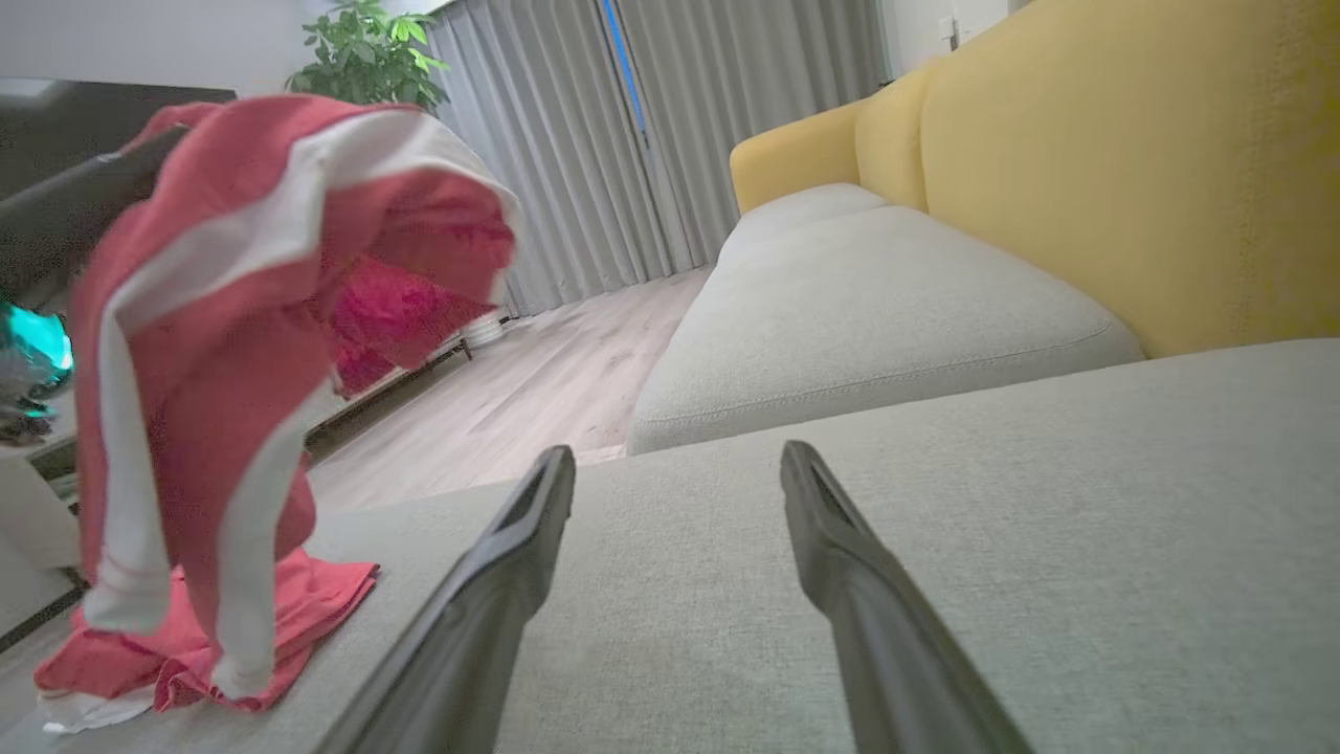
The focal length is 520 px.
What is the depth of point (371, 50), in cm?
260.6
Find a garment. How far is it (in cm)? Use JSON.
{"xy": [314, 184], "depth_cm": 16.3}
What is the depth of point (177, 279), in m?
0.146
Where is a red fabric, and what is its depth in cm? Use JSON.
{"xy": [105, 663], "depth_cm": 30.2}
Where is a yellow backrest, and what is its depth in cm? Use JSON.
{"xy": [1133, 116], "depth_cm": 47.2}
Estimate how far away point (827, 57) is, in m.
2.917
